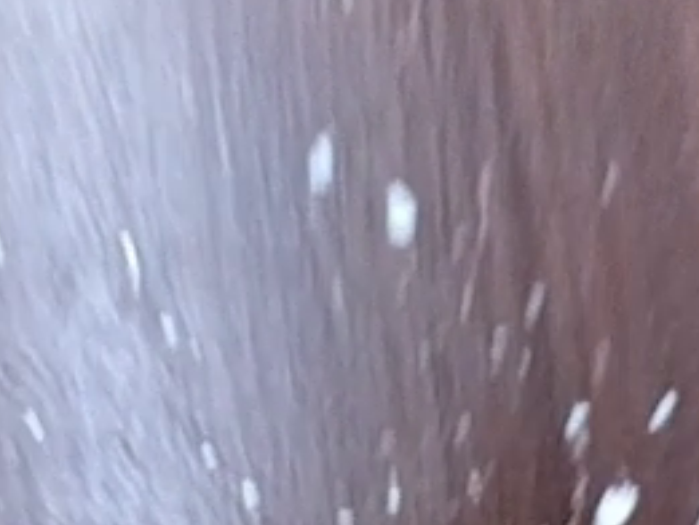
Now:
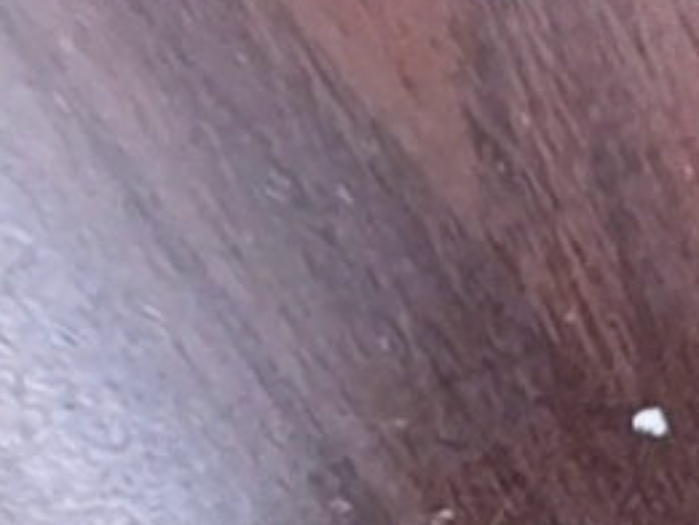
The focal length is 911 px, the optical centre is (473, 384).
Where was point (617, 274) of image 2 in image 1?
out of view
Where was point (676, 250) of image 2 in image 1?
out of view
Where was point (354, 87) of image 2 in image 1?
out of view
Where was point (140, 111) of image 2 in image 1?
out of view
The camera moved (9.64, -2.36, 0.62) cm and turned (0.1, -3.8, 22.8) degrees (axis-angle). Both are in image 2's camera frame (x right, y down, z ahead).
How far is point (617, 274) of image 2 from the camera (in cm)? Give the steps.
Same point in image 1: out of view, so can't triangulate
Depth ~ 8.6 cm
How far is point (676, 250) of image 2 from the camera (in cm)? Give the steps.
Same point in image 1: out of view, so can't triangulate
Depth ~ 8.5 cm
